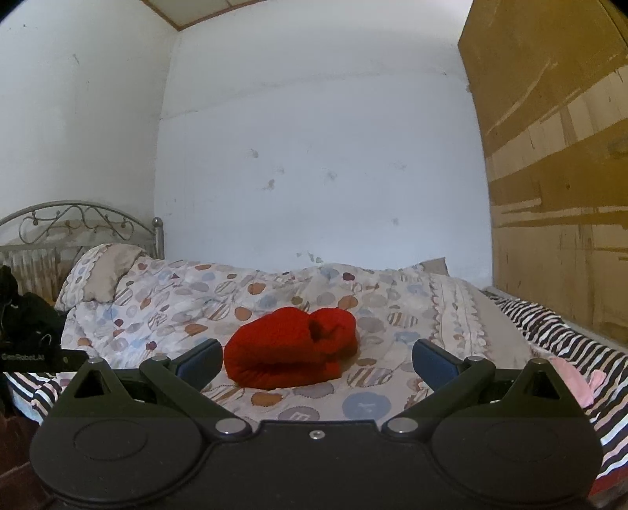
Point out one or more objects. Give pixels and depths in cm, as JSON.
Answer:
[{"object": "panel", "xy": [557, 157], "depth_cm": 75.7}, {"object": "striped sheet", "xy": [557, 326], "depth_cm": 55.5}]

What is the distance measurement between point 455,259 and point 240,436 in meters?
1.803

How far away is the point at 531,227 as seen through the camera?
1059 millimetres

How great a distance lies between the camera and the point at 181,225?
201.3 centimetres

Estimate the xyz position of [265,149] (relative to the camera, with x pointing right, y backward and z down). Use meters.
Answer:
(-0.345, -1.832, -0.817)

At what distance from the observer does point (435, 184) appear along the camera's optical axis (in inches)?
64.22

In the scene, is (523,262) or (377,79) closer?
(523,262)

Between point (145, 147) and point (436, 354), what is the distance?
95.50 inches

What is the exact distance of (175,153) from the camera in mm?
1974

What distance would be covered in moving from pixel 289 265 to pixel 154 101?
179.9 centimetres

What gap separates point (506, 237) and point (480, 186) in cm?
39.7

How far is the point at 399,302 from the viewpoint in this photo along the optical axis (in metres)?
0.829

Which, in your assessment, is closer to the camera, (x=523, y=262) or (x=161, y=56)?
(x=523, y=262)

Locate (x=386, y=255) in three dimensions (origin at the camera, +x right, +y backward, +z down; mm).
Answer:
(417, -1731, -97)

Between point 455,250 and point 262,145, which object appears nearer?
point 455,250

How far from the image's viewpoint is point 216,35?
1.834 m

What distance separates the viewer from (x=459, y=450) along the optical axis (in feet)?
0.148

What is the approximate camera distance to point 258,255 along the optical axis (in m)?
1.904
